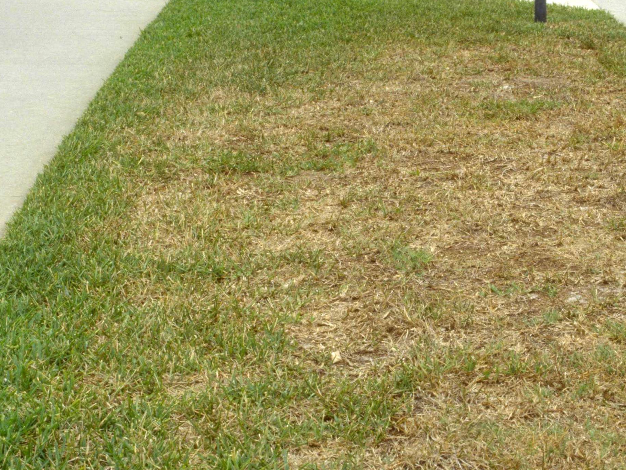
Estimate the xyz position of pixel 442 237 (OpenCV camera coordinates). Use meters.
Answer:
(0.55, 0.01, 4.39)

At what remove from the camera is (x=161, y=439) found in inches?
119

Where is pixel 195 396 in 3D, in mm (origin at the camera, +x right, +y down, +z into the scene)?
(-364, 502, 3239)

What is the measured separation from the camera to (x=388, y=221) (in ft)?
15.0

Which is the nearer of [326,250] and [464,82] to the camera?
[326,250]

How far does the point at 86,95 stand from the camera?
22.0 ft

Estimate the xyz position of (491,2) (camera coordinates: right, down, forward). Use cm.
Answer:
(160, -208, 921)

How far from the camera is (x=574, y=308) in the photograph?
3.74 metres

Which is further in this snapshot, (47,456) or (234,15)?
(234,15)

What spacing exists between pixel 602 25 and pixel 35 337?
6129 millimetres

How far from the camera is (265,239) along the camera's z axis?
4419 mm

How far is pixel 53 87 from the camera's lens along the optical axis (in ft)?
22.5

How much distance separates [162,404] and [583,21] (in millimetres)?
6340

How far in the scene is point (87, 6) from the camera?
9.43 metres

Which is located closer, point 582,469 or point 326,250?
point 582,469

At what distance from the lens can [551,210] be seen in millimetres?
4650

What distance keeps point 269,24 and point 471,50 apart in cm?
176

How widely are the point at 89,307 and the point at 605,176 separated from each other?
2.61m

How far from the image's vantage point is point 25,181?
5245 millimetres

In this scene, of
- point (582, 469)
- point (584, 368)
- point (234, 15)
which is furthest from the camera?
point (234, 15)

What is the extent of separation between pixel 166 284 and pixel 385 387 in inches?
43.6

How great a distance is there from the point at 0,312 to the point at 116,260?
545 millimetres

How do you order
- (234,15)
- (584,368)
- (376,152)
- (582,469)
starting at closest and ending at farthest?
(582,469) → (584,368) → (376,152) → (234,15)
